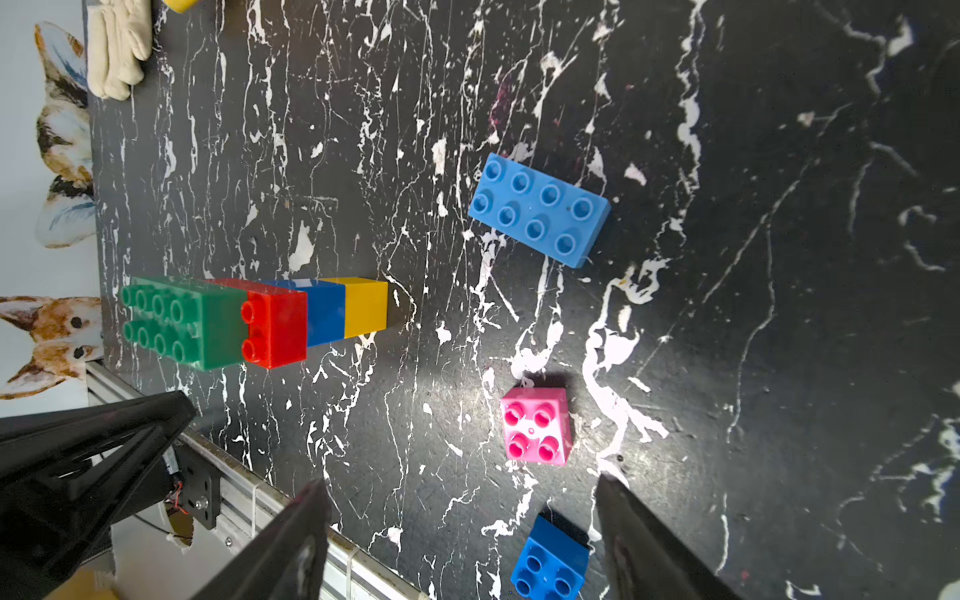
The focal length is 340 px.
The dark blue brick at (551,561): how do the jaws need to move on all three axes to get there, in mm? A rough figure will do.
43 millimeters right / 103 millimeters down / 38 millimeters forward
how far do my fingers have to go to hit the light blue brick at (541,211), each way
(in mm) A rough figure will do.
34 millimeters right / 53 millimeters up / 100 millimeters forward
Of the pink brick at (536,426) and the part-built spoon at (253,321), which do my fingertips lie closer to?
the pink brick
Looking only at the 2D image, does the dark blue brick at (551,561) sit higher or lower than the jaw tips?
lower
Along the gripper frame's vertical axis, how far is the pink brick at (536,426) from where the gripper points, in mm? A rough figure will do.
41 millimeters down
